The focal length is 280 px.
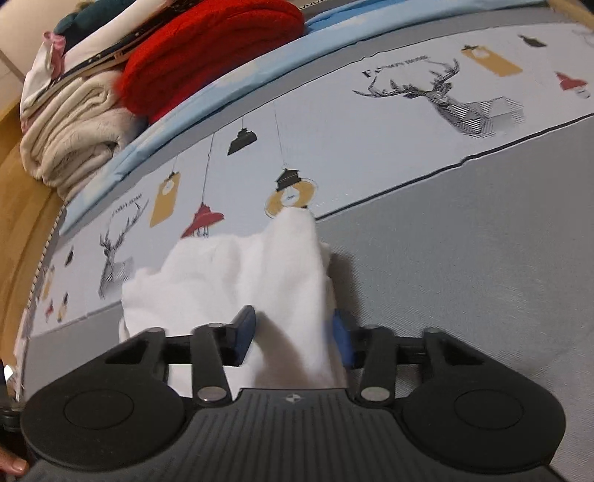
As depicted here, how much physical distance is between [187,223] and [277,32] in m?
0.588

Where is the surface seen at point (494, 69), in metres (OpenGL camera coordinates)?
(0.299, 0.268, -0.266)

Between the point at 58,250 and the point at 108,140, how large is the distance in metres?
0.421

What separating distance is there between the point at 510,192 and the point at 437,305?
129mm

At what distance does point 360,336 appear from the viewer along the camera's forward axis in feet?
0.298

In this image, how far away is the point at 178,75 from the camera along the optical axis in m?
0.625

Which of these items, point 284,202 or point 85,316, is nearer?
point 284,202

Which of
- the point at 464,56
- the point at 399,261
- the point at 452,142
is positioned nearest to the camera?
the point at 399,261

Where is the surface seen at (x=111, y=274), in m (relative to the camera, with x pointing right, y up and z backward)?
(-0.334, -0.047, -0.427)

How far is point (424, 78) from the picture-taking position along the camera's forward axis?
0.315 meters

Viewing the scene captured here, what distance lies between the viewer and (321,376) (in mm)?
139

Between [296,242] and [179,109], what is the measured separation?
68.3 cm

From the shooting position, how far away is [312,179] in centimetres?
30.8

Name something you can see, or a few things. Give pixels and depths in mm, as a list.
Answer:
- white cloth [230,274]: 181 mm
- folded cream blanket [74,141]: 666 mm
- red knit [208,48]: 577 mm

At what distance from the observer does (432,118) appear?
27.3cm

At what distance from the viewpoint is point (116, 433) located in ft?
0.122

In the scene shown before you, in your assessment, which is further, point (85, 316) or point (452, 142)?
point (85, 316)

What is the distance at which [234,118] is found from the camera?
0.498m
